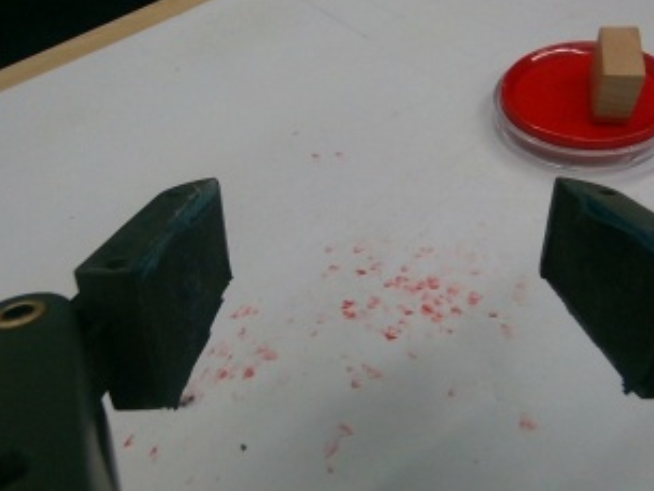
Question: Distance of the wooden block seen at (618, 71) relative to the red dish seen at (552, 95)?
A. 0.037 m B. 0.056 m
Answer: A

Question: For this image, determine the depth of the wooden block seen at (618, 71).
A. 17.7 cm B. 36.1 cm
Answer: A

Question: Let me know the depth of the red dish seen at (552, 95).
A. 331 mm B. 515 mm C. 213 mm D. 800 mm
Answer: C

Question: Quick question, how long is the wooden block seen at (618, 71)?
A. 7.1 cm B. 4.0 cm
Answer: B

